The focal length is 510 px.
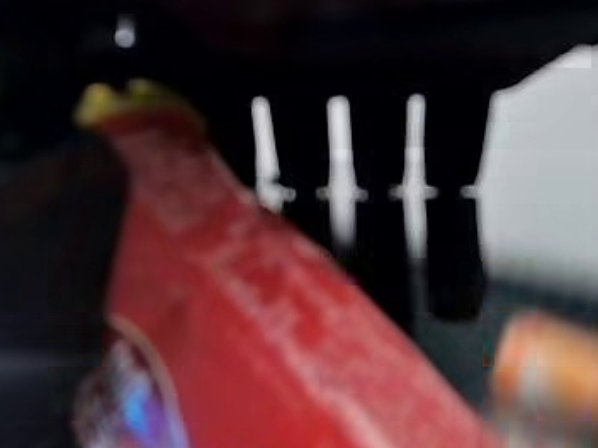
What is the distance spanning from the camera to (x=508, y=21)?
0.219 ft

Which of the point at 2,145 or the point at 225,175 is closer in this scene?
the point at 2,145

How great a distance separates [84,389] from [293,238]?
3.6cm

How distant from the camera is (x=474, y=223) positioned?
0.103 m

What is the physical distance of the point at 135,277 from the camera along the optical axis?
2.95 inches

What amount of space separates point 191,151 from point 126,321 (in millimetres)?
26

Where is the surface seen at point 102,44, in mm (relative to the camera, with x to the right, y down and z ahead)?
(-25, -23, 68)

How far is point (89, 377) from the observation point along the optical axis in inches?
2.88

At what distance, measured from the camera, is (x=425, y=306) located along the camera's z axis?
105mm

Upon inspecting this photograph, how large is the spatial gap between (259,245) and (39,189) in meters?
0.032

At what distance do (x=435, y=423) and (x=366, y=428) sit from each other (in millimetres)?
14

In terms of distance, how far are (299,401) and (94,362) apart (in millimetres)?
28

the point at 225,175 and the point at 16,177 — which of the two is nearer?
the point at 16,177

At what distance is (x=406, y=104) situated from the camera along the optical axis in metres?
0.088

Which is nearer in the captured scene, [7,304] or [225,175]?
[7,304]

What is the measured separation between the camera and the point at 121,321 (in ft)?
0.242

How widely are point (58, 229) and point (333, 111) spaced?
5.3 cm

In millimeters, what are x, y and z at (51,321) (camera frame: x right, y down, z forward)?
(-28, 11, 64)

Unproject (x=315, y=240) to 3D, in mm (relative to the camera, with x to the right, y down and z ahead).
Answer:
(4, 3, 108)

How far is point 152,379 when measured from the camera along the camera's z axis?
72mm

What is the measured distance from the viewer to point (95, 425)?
7.5 cm
